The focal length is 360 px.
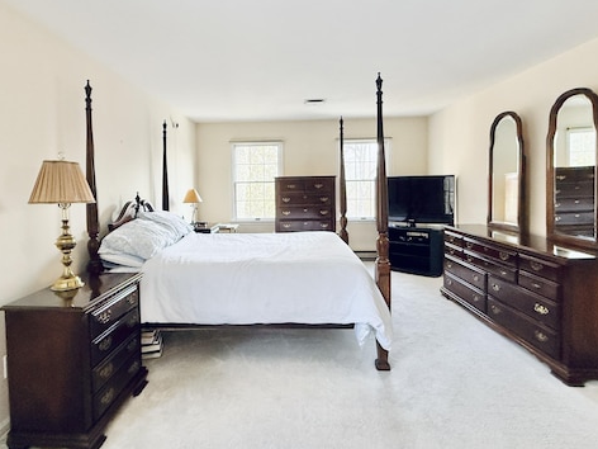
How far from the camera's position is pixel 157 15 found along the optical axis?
2099 mm

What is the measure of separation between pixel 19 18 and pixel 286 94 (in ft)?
9.15

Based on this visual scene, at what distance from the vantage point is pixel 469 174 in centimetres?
490

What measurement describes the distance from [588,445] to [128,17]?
3554 millimetres

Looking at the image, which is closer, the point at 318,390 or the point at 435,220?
the point at 318,390

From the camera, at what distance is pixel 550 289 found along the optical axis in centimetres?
277

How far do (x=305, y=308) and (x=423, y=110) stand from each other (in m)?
4.29

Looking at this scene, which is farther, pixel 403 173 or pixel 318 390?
pixel 403 173

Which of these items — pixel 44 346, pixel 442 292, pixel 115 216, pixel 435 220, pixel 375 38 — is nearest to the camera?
pixel 44 346

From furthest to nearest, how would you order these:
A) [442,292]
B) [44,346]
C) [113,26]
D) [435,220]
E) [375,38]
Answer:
[435,220] → [442,292] → [375,38] → [113,26] → [44,346]

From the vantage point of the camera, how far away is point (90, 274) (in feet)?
8.15

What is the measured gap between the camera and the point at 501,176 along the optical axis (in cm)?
408

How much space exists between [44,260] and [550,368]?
3602mm

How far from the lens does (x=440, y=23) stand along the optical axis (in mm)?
2426

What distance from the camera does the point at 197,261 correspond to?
2.72m

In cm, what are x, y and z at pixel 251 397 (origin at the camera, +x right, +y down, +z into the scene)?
(-32, 111, 239)

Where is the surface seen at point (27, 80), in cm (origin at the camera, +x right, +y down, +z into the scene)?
(-170, -90, 204)

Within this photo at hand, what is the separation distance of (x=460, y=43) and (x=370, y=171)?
3.60 metres

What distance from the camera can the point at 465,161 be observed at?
16.4 ft

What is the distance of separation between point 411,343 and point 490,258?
109cm

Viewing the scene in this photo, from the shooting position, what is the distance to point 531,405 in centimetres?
241

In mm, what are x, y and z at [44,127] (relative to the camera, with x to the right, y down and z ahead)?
(-1693, -647, 2202)

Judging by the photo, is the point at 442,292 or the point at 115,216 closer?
the point at 115,216
